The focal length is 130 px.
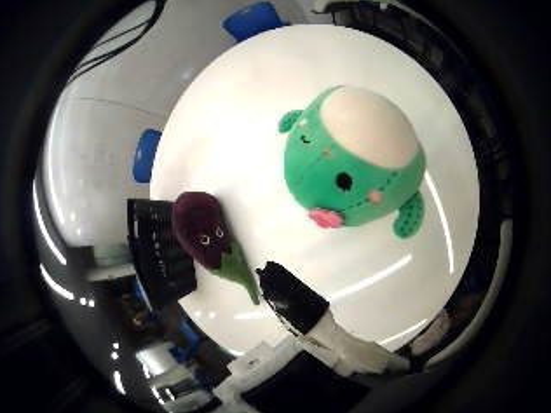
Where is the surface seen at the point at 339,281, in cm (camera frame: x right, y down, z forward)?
(8.4, 9.9, 14.8)

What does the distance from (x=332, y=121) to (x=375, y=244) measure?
0.469 ft

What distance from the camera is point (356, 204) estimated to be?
0.077 m

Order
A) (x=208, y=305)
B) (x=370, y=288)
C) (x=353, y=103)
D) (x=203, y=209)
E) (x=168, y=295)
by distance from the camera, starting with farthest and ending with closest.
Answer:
(x=208, y=305) > (x=168, y=295) > (x=203, y=209) > (x=370, y=288) > (x=353, y=103)

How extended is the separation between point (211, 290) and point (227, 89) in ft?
1.710

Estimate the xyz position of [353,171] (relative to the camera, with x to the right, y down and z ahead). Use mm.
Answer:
(46, -20, 69)

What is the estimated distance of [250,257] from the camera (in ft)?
0.700

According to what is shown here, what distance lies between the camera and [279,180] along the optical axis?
0.189 meters

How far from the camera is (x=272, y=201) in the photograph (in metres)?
0.194

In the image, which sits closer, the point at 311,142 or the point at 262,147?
the point at 311,142

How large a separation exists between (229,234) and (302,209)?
0.477ft

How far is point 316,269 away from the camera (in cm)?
16.3

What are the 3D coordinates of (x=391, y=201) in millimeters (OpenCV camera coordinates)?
(78, -3, 70)

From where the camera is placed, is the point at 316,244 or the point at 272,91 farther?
the point at 272,91

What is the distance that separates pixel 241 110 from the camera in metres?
0.229

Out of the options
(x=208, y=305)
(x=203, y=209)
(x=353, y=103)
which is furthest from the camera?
(x=208, y=305)

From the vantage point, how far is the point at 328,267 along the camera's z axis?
155mm

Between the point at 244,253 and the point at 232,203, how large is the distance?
0.093 meters

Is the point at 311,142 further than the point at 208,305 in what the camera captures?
No

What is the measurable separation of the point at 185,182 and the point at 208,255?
256 mm

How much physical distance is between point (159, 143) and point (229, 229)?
2.354ft

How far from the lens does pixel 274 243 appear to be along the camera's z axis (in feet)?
0.632

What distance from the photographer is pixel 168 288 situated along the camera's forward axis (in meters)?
0.221
